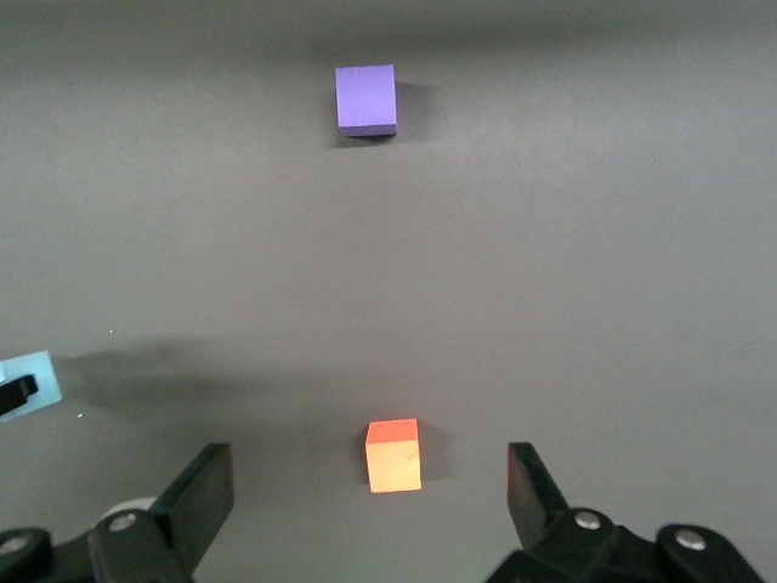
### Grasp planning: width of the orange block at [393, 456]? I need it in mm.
Around 66 millimetres, I'd say.

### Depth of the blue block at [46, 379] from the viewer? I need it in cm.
Close to 54.8 centimetres.

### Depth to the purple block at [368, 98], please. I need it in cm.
Its depth is about 48.9 centimetres.

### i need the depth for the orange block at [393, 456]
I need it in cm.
Estimated at 55.2 centimetres.

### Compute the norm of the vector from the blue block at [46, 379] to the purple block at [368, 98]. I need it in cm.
I get 49.2 centimetres.

